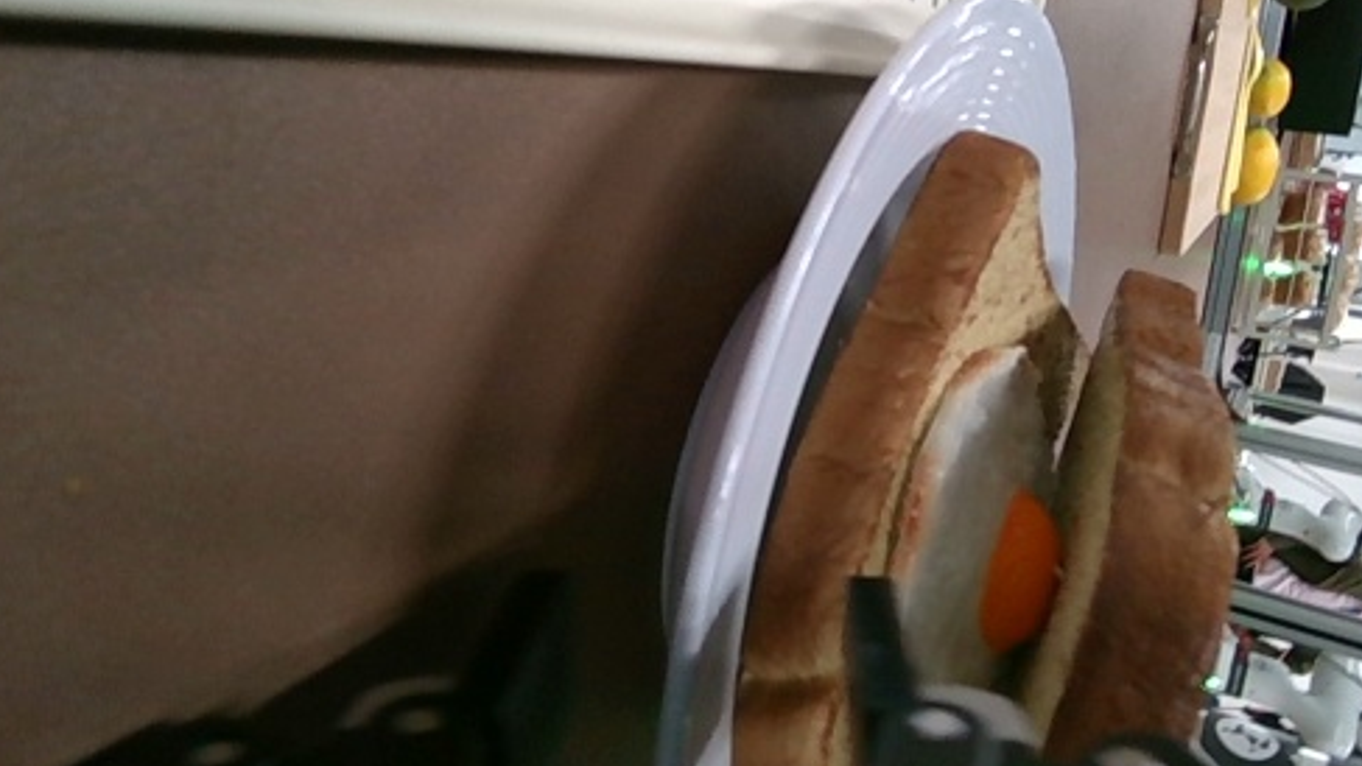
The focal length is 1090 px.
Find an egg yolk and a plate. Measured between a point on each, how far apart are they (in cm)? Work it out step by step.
Egg yolk: at (1024, 563), depth ≈ 22.1 cm
Plate: at (980, 68), depth ≈ 21.0 cm
Offset across the image ≈ 10.0 cm
Depth offset = 22.1 − 21.0 = 1.1 cm
Total distance = √(offset across the image² + depth offset²) = √(10.0² + 1.1²) = 10.1 cm
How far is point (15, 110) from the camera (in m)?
0.086
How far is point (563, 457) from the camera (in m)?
0.162
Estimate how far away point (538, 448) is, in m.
0.156
